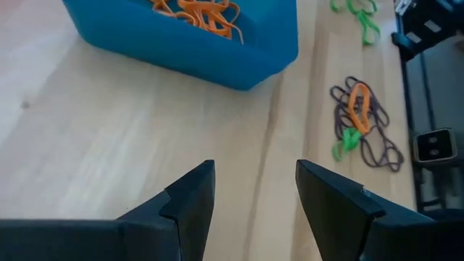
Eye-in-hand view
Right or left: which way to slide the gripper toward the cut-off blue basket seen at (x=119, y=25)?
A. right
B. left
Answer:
B
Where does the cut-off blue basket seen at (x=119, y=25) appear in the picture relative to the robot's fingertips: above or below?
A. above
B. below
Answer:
A
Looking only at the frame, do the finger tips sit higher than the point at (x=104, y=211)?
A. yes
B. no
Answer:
A
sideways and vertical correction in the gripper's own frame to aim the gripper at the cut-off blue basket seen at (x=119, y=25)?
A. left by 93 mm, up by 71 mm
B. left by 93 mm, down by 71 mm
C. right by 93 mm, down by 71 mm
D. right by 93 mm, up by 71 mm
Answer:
A
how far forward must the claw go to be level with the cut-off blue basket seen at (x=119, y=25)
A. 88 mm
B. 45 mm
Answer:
A
